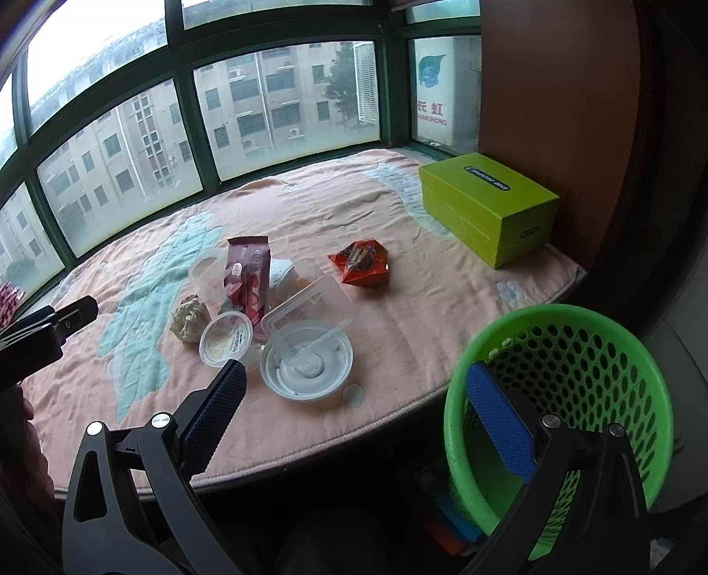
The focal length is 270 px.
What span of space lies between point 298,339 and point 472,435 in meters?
0.290

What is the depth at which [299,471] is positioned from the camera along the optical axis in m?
0.207

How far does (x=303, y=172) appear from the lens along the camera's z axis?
71.9 cm

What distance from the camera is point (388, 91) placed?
713mm

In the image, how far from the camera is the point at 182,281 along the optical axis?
41.0 centimetres

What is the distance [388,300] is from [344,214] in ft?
0.788

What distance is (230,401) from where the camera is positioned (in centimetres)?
9.1

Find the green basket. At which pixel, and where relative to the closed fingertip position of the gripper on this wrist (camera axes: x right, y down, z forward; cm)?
(562, 323), offset (23.9, 0.7, 11.9)

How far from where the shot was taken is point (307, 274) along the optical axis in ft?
1.267

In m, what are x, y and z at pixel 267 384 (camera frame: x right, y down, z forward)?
(-0.086, 0.096, 0.244)

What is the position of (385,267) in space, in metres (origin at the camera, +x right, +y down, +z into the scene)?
(0.038, -0.023, 0.348)

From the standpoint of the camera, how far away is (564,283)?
310 mm

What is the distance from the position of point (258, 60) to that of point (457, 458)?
909mm

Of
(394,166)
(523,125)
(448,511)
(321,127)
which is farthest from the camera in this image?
(321,127)

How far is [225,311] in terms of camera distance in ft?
1.009

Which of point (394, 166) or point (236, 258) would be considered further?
point (394, 166)

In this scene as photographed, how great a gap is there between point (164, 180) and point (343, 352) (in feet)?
2.505

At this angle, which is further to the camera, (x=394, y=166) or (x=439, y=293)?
(x=394, y=166)
